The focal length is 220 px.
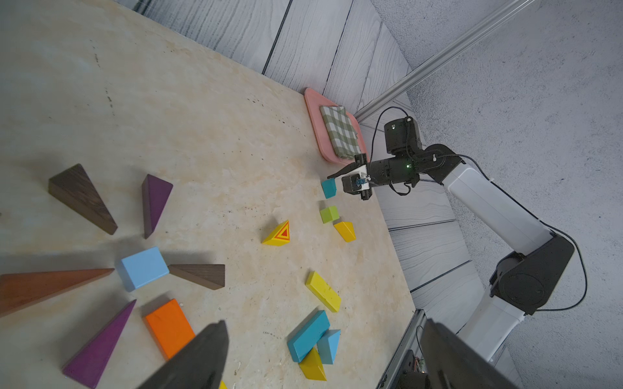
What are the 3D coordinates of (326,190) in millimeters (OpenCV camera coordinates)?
(18, -35, 525)

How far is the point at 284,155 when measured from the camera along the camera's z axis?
0.475 meters

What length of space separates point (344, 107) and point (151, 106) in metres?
0.608

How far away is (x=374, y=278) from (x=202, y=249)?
18.18 inches

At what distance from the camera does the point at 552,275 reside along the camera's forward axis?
1.102ft

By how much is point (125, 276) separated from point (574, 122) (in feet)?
3.153

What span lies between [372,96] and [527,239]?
2.119 ft

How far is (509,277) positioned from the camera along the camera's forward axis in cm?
36.7

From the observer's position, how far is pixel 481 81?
0.675 m

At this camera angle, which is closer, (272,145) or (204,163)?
(204,163)

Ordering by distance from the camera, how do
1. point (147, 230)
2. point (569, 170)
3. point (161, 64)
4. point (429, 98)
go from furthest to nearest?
point (429, 98), point (569, 170), point (161, 64), point (147, 230)

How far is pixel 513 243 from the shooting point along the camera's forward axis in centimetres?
36.9

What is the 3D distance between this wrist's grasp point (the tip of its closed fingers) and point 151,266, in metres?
0.206

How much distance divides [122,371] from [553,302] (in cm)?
99.8

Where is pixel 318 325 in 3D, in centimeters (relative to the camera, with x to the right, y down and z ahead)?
(-0.1, 19.3, 37.9)

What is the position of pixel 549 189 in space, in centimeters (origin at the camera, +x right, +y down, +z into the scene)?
(64.1, -4.7, 60.6)

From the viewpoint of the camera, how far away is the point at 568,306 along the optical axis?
61.7 cm

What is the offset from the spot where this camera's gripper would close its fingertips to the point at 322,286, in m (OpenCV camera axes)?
(0.007, 0.093, 0.321)

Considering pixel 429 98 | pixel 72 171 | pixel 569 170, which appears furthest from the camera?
pixel 429 98

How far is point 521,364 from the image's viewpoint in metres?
0.722

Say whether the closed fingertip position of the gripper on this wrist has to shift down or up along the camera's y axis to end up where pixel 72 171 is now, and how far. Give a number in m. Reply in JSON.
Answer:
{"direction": "up", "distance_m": 0.080}

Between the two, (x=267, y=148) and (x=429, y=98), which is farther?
(x=429, y=98)

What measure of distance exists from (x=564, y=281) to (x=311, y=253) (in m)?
0.755

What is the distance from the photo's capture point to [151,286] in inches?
9.18

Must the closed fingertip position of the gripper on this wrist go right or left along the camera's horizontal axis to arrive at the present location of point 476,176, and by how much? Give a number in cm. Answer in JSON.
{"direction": "right", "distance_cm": 27.7}

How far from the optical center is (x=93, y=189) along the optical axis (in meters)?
0.201

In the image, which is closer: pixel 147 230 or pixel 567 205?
pixel 147 230
